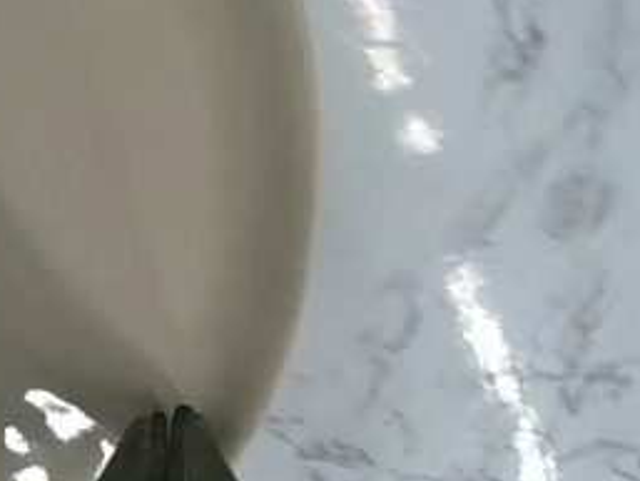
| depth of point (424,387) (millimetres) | 175 |
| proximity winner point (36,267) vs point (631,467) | point (36,267) |
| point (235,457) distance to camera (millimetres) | 167 |
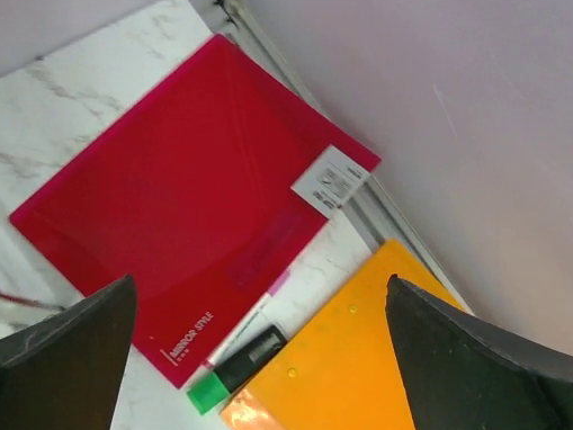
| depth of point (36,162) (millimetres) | 451 |
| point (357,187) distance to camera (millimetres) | 474 |
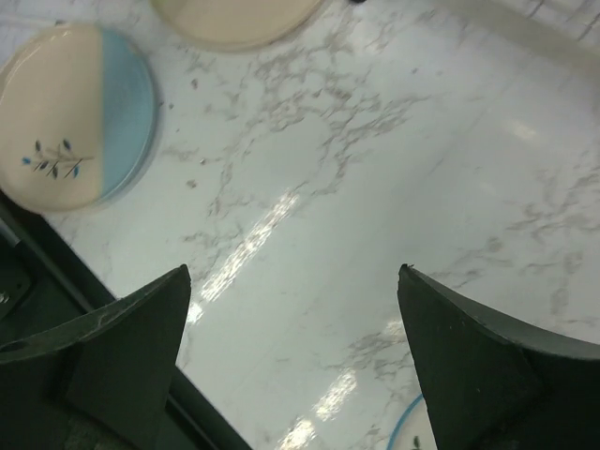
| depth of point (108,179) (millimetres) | 382 |
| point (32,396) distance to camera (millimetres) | 61 |
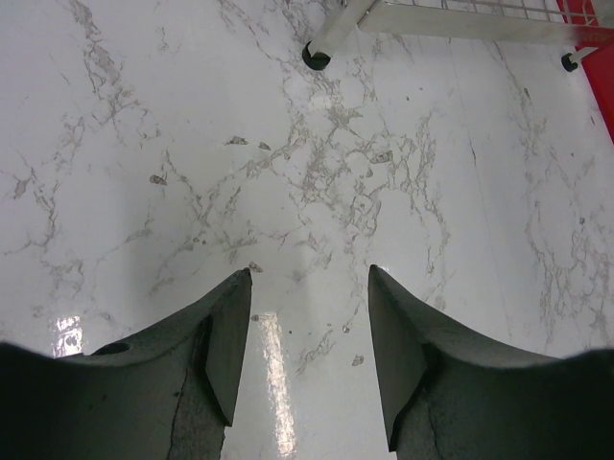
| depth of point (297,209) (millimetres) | 280 |
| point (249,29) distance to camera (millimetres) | 290 |
